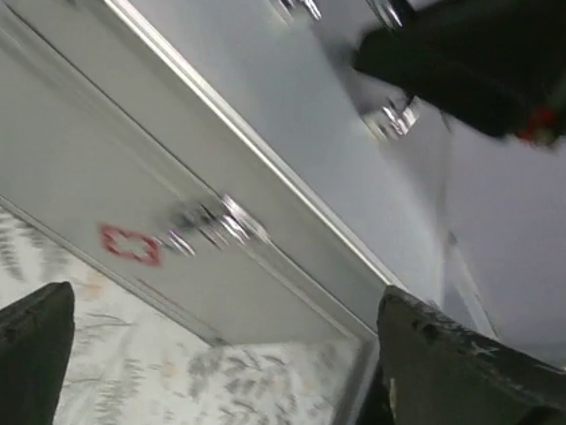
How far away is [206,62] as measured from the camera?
212 mm

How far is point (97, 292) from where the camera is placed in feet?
1.118

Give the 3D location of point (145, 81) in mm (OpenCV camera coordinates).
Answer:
(-51, -48, 211)

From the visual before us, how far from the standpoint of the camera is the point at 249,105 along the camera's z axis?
0.742ft

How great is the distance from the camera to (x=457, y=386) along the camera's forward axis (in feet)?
0.324

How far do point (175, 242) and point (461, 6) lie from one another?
175mm

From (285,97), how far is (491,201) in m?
0.574

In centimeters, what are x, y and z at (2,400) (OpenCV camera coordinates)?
(-5.1, 3.4, 9.9)

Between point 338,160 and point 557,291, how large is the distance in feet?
2.147

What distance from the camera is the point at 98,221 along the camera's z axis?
0.976ft

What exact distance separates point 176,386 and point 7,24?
25.5 cm

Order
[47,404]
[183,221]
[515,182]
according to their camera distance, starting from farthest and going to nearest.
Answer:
[515,182]
[183,221]
[47,404]

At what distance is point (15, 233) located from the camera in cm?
30.6

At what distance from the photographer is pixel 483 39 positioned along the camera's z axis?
0.862 feet

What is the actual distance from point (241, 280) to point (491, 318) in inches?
25.96

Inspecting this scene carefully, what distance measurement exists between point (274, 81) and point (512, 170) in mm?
551

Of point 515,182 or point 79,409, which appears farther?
point 515,182

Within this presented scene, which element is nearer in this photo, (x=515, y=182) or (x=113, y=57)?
(x=113, y=57)

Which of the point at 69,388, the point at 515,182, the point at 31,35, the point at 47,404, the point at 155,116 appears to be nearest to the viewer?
the point at 47,404

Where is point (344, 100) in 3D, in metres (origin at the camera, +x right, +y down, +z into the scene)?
(0.029, -0.055, 0.287)

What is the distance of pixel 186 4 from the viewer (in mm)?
210

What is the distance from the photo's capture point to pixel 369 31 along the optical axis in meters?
0.287

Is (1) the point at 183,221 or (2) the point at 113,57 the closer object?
(2) the point at 113,57
